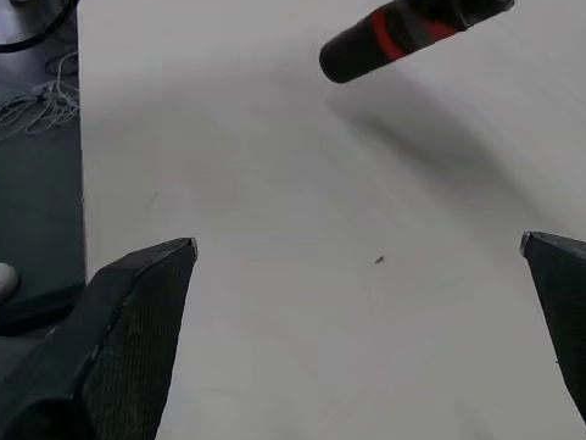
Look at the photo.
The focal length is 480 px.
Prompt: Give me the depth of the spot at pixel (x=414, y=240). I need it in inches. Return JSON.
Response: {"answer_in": 11.2}

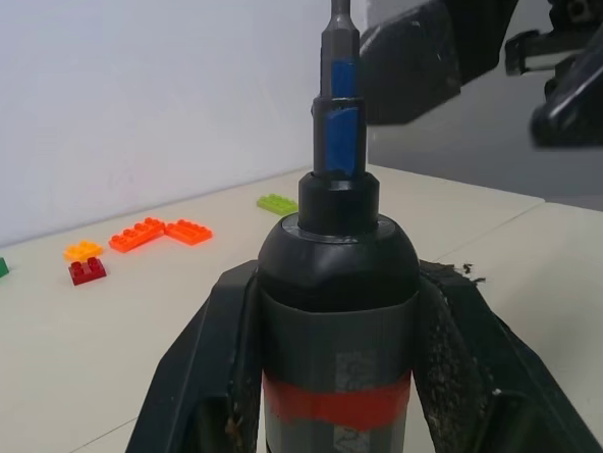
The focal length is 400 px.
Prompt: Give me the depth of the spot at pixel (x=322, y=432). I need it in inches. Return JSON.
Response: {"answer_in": 3.1}

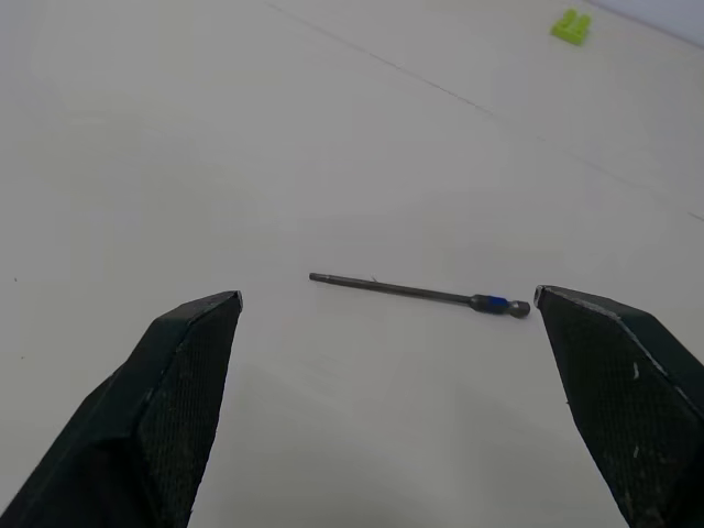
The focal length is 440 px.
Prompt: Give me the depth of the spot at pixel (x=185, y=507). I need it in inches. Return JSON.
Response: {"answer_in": 2.7}

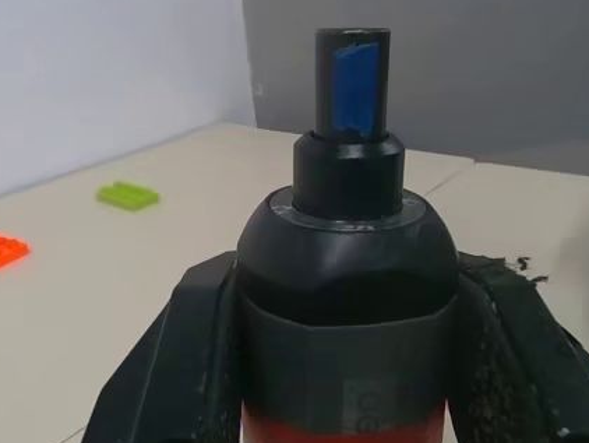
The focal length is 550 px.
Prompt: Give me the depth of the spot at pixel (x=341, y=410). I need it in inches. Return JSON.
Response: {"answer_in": 3.0}

